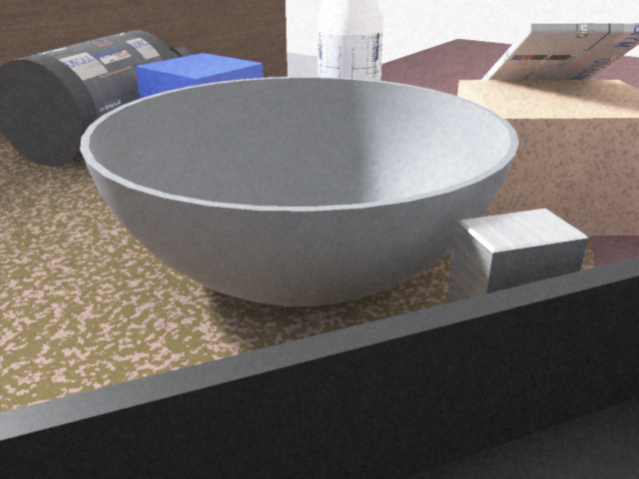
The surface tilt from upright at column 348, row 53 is 0 deg.
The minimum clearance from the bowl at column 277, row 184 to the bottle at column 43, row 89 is 91 mm.
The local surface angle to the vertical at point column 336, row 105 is 17 deg.
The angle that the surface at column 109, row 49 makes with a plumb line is 64 deg.
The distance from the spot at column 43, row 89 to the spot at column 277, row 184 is 161 mm.
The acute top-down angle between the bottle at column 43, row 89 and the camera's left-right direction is 71 deg.
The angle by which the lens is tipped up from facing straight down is 62 deg.
